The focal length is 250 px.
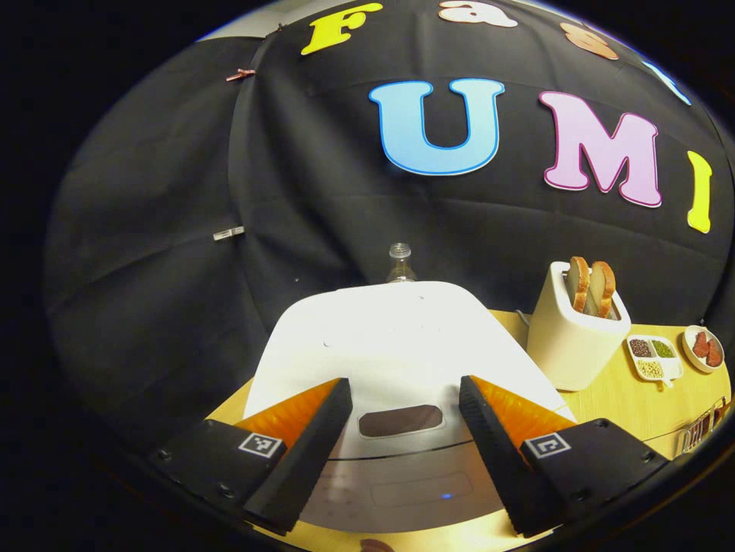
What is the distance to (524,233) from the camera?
0.463 meters

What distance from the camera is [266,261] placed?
79.9cm

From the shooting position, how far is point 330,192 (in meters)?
0.629

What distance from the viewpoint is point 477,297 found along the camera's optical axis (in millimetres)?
586

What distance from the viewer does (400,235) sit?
60.3cm

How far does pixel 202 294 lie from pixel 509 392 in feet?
2.718

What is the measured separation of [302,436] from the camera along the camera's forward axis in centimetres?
8.3

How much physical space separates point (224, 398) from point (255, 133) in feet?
3.466

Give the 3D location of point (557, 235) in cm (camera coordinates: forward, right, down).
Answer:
(42.2, 42.2, -10.8)

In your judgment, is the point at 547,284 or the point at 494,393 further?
the point at 547,284

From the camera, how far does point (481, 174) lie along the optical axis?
0.451m

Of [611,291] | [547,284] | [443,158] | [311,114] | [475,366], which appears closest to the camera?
[475,366]

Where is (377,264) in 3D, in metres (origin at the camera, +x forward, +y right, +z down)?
(0.672, 0.028, -0.035)

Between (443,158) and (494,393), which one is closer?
(494,393)

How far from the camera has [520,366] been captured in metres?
0.158

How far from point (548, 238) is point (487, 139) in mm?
292

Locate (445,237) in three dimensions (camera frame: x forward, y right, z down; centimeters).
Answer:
(55.7, 18.4, -10.6)

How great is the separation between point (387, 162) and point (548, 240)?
1.424ft

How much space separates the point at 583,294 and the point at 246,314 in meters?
0.933

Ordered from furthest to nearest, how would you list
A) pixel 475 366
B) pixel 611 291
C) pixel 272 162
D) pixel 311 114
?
pixel 272 162 → pixel 311 114 → pixel 611 291 → pixel 475 366

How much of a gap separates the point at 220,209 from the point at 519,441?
88.3cm

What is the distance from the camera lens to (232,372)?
0.746 m

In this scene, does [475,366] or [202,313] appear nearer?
[475,366]
